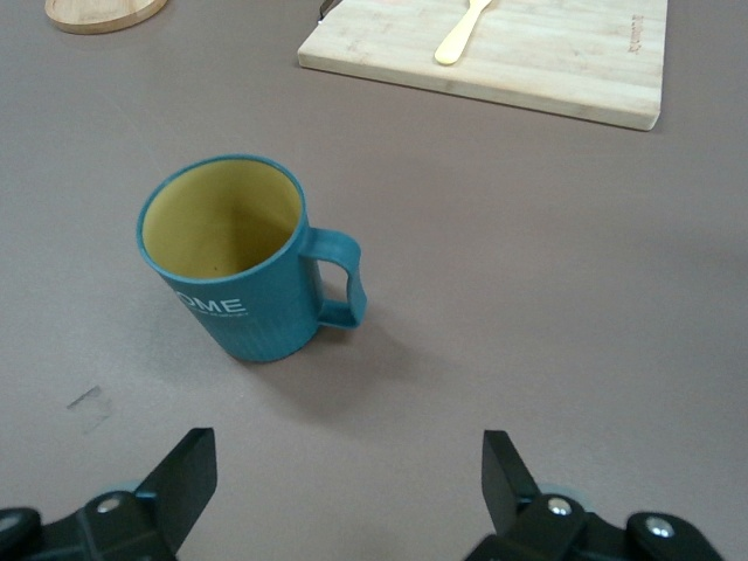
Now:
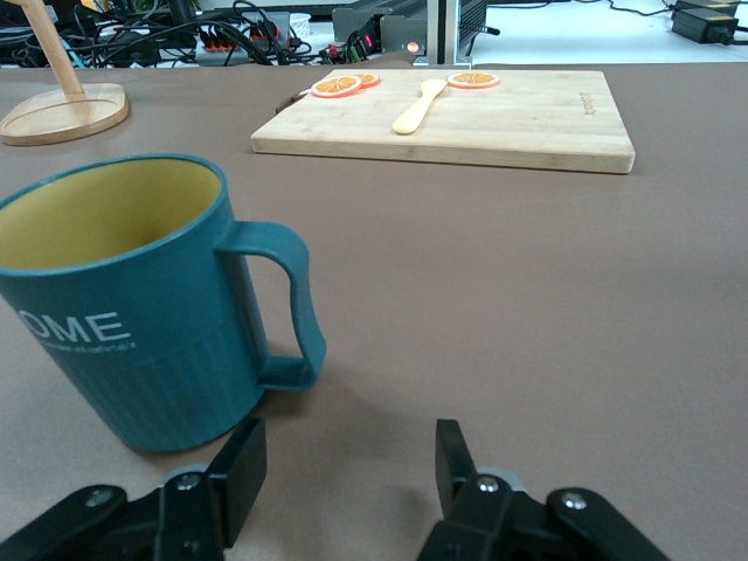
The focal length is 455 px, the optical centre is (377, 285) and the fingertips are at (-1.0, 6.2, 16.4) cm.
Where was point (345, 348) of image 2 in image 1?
[379, 292]
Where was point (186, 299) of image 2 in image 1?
[280, 288]
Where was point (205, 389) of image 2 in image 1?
[285, 331]
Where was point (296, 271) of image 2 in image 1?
[351, 269]
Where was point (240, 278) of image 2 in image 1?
[311, 265]
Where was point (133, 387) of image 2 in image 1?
[242, 332]
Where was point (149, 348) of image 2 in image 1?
[255, 315]
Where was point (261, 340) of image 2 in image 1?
[320, 290]
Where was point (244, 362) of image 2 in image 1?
[310, 312]
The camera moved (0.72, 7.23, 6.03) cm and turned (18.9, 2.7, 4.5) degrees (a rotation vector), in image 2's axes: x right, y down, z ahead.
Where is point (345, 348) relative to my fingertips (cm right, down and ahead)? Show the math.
In image 1: (379, 292)
Lens distortion: small
With the camera's turn undone = (379, 292) rotated by (-18.9, -2.7, -4.5) degrees = (364, 449)
Parallax in y = 449 − 348 = 101 px
Pixels from centre = 449 − 285 = 164 px
Depth = (focal length × move down − pixels from centre × move ahead) ÷ parallax = (455 × 7.23 − 164 × 6.03) ÷ 101 = (3289.65 − 988.92) ÷ 101 = 2300.73 ÷ 101 = 22.8 cm
Right of the camera = (x − centre x) × depth ÷ focal length = (345 − 377) × 22.8 ÷ 455 = -1.6 cm
Down from the camera = (y − centre y) × depth ÷ focal length = (348 − 285) × 22.8 ÷ 455 = 3.2 cm
From the fingertips = (right, down, depth) − fingertips = (-1.6, 3.2, 22.8) − (-1.0, 6.2, 16.4) = (-0.6, -3.0, 6.4) cm
If I closed now, would that point be between the fingertips? no
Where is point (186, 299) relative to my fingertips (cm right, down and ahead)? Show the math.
In image 1: (280, 288)
Lens distortion: small
With the camera's turn undone = (280, 288) rotated by (-18.9, -2.7, -4.5) degrees = (257, 454)
Parallax in y = 454 − 299 = 155 px
Pixels from centre = 454 − 285 = 169 px
Depth = (focal length × move down − pixels from centre × move ahead) ÷ parallax = (455 × 7.23 − 169 × 6.03) ÷ 155 = (3289.65 − 1019.07) ÷ 155 = 2270.58 ÷ 155 = 14.6 cm
Right of the camera = (x − centre x) × depth ÷ focal length = (186 − 377) × 14.6 ÷ 455 = -6.1 cm
Down from the camera = (y − centre y) × depth ÷ focal length = (299 − 285) × 14.6 ÷ 455 = 0.4 cm
From the fingertips = (right, down, depth) − fingertips = (-6.1, 0.4, 14.6) − (-1.0, 6.2, 16.4) = (-5.1, -5.8, -1.8) cm
If I closed now, would that point be between the fingertips? no
